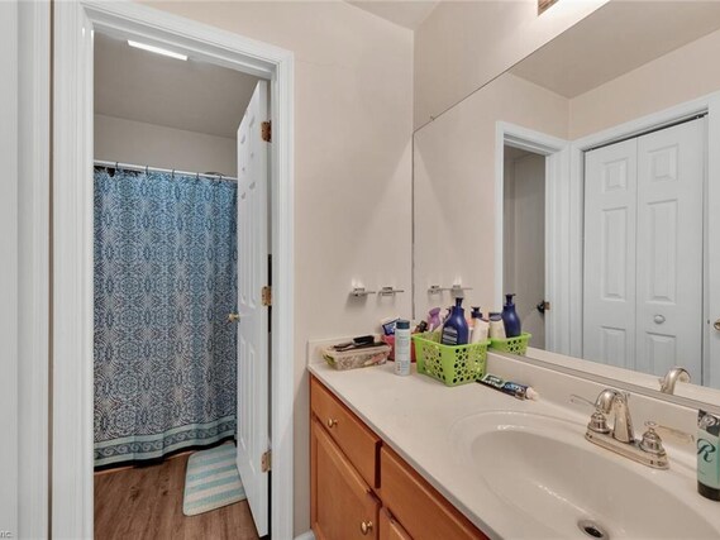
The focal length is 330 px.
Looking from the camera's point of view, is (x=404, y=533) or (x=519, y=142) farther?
(x=519, y=142)

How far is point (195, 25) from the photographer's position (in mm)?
1161

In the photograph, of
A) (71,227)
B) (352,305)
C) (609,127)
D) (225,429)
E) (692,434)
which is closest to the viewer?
(692,434)

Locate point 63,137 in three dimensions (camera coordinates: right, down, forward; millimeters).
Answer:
(-890, -402, 1028)

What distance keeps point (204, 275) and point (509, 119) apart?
6.67 feet

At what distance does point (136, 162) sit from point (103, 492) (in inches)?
84.6

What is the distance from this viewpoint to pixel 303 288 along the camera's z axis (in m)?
1.35

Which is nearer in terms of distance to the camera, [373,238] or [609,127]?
[609,127]

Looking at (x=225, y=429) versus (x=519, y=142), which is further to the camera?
(x=225, y=429)

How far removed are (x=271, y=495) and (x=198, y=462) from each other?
0.95m

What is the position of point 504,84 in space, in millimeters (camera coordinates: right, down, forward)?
(526, -673, 1165)

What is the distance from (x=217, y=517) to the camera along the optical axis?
1588mm

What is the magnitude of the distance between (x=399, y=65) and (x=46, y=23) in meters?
1.28

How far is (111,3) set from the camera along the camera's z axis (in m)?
1.06

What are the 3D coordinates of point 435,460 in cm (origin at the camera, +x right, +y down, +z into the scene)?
(16, 39, 66)

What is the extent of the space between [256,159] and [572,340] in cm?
144

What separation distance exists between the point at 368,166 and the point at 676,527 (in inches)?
55.3

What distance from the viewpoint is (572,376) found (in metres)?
0.89

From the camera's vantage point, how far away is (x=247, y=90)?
6.97 feet

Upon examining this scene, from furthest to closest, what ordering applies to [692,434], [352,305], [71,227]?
[352,305]
[71,227]
[692,434]

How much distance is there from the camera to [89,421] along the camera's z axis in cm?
108

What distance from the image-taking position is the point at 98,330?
6.59ft

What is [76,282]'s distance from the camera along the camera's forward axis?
3.43ft
